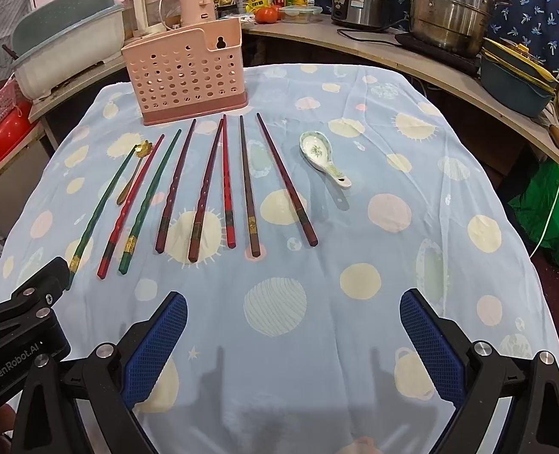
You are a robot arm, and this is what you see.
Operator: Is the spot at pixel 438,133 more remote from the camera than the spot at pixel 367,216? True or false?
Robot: true
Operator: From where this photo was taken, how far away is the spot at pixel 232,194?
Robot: about 0.274 m
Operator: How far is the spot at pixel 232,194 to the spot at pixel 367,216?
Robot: about 0.140 m
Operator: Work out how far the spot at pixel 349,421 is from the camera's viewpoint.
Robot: about 0.137 m
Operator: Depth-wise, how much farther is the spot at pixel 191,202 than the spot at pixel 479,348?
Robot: about 0.208 m
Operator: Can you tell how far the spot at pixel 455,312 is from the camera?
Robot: about 0.173 m
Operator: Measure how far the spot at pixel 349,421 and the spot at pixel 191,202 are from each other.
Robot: about 0.245 m
